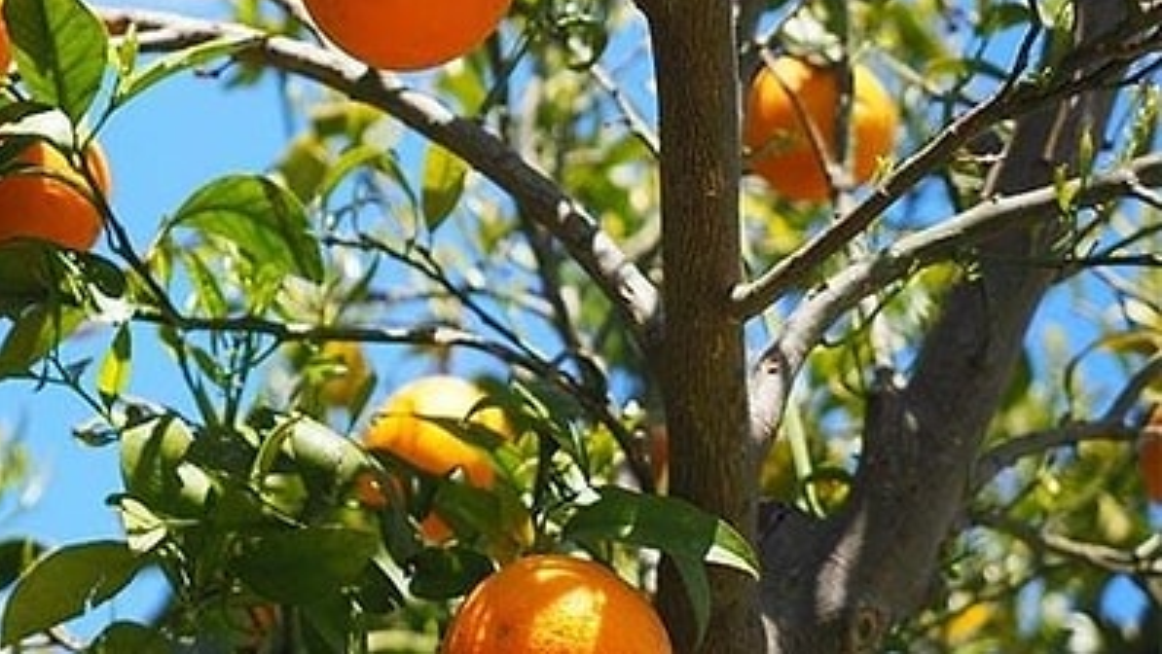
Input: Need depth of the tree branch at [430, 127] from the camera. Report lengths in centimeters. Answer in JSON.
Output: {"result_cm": 149.8}
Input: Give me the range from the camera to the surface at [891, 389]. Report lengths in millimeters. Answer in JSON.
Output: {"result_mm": 1591}
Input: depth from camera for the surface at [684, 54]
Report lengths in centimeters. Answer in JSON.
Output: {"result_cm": 129.2}
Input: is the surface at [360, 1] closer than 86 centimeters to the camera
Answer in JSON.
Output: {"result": false}
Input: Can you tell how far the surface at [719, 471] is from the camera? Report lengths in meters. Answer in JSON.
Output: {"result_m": 1.363}
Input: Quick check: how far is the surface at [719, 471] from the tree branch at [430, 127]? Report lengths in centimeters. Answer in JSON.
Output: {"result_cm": 20.2}
